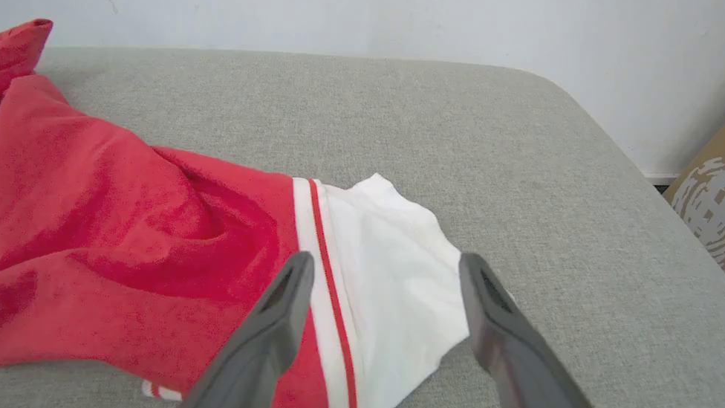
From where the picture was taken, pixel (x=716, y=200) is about 622 mm away.
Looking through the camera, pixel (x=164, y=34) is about 558 mm away.
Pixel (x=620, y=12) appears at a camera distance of 542 mm.
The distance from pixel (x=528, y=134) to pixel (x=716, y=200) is 594 mm.
